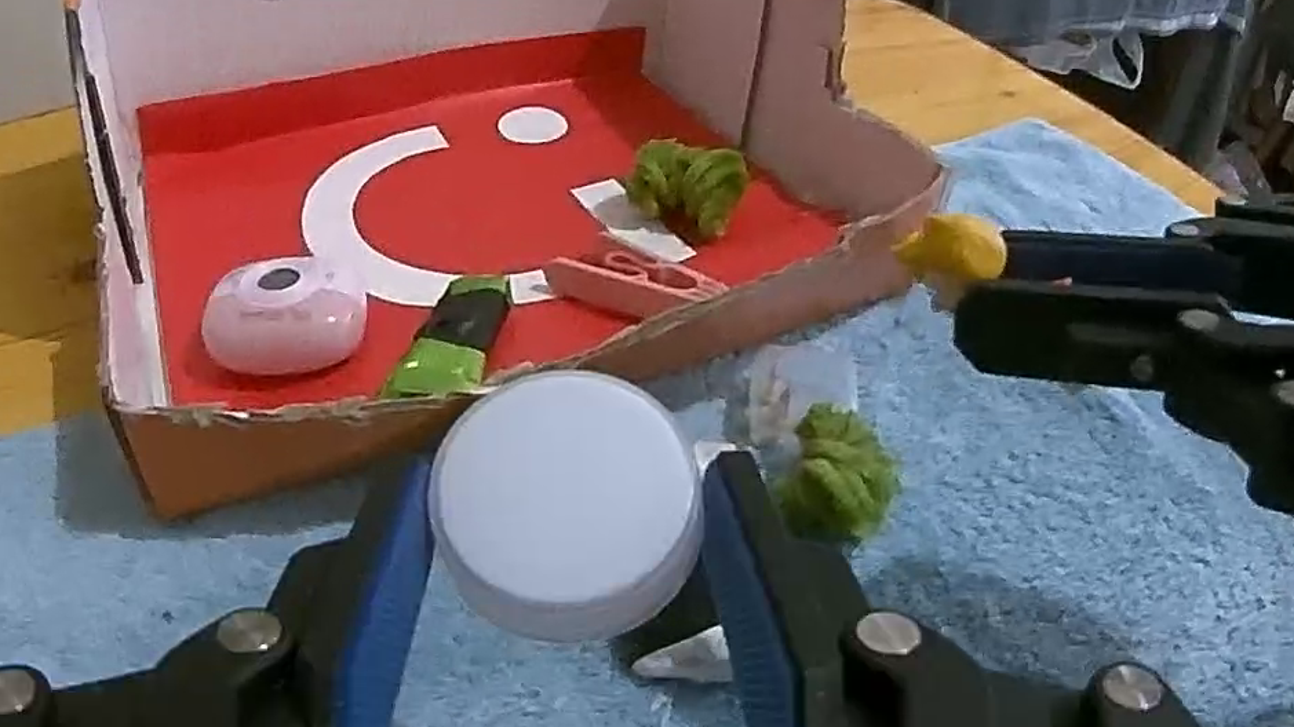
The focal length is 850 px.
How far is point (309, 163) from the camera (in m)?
0.35
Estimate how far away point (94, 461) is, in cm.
21.8
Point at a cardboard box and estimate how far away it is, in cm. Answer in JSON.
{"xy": [232, 3], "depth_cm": 32.9}
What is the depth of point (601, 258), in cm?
29.3
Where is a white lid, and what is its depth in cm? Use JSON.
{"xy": [561, 494], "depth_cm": 11.2}
